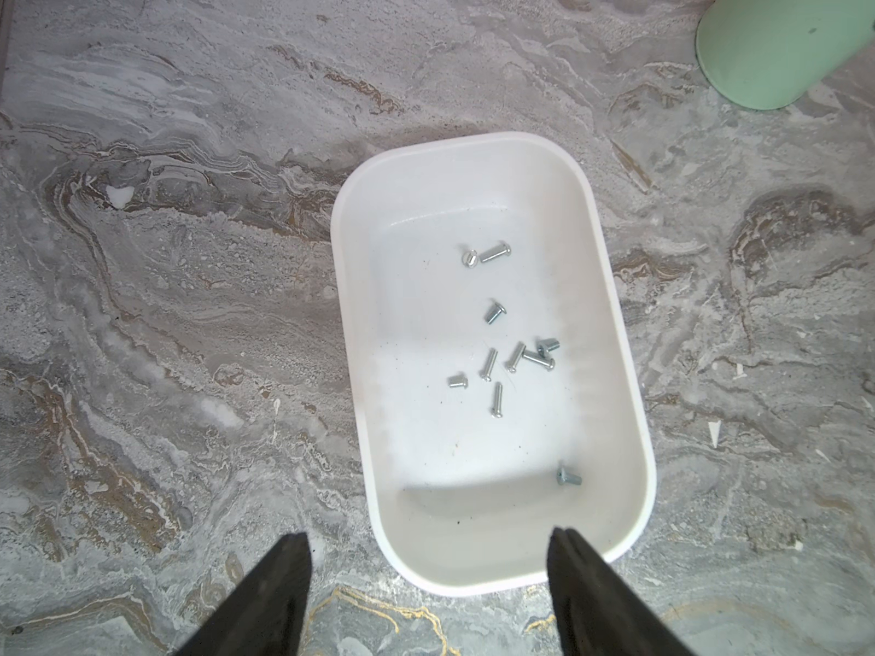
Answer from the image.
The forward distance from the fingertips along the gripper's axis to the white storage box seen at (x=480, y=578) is 0.06 m.
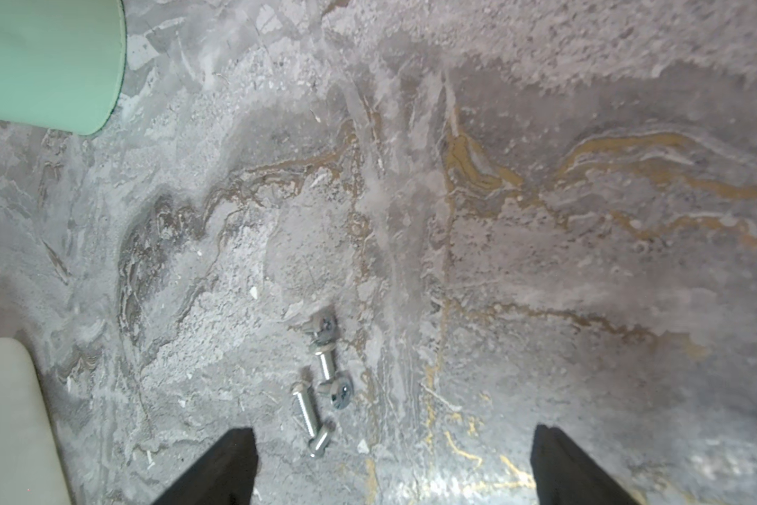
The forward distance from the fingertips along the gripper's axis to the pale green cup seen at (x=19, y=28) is 0.15 m.
